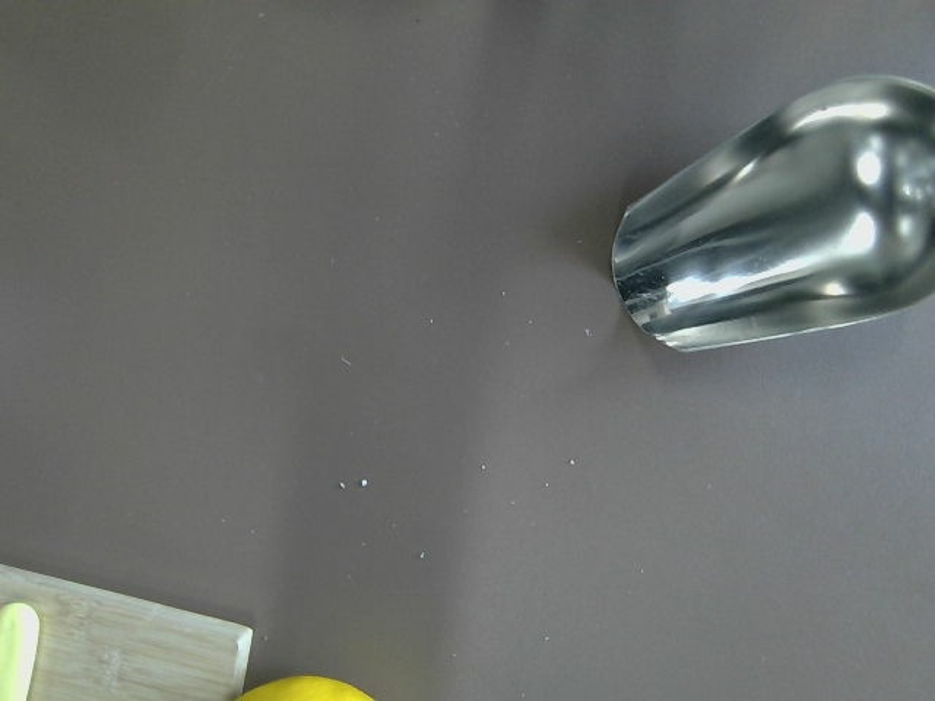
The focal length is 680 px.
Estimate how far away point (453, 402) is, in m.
0.332
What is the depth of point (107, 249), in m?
0.344
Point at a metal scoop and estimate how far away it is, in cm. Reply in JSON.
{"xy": [796, 230], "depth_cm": 29.4}
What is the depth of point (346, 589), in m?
0.339
